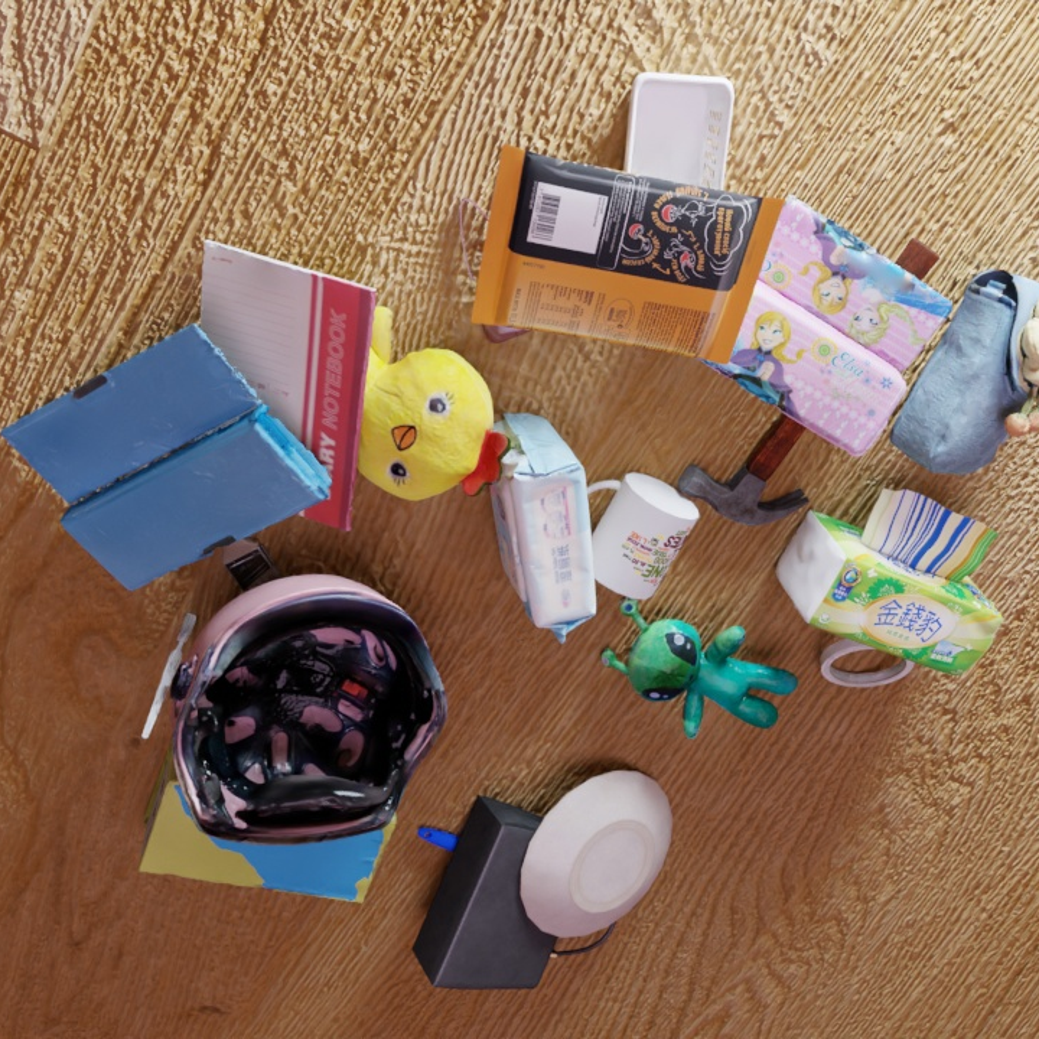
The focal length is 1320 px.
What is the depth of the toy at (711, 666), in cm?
129.3
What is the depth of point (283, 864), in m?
1.231
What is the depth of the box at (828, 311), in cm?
113.7
